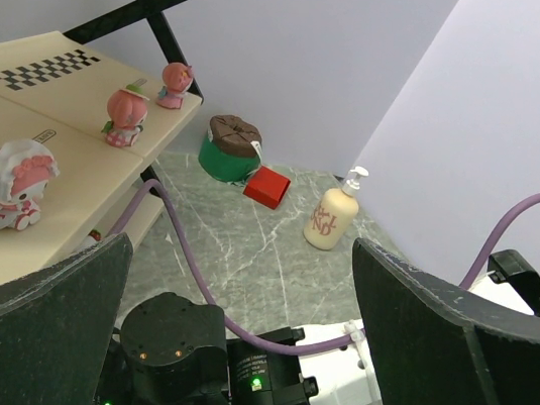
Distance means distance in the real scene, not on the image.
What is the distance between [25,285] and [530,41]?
1007 mm

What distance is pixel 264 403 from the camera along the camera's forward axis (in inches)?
11.81

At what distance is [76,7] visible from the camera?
671 mm

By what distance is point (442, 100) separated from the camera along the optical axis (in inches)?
38.64

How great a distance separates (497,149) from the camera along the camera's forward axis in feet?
2.86

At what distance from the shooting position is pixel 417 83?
1.04m

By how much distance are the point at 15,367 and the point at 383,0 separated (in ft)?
3.26

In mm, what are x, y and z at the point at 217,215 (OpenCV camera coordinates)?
(-105, 26, 789)

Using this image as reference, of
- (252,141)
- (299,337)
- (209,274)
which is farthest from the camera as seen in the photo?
(252,141)

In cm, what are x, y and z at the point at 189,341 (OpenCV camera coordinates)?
(-5.3, 9.1, 25.6)

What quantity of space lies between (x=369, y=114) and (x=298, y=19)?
1.216 feet

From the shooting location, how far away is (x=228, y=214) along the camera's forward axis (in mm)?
807

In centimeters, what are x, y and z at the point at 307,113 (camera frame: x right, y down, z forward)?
(9.6, -22.8, 101.8)

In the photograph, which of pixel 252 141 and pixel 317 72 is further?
pixel 317 72

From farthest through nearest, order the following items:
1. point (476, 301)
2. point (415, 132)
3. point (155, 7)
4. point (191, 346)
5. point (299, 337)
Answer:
1. point (415, 132)
2. point (155, 7)
3. point (299, 337)
4. point (191, 346)
5. point (476, 301)

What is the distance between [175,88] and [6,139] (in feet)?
0.73

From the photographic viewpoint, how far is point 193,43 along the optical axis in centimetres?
78.2

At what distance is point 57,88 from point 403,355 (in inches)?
19.00

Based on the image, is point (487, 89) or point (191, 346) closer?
point (191, 346)

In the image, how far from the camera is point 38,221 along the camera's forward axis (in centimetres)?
28.4

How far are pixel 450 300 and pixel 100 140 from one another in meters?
0.39

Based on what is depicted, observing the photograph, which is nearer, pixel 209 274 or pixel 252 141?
pixel 209 274

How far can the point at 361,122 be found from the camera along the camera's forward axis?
3.647 feet
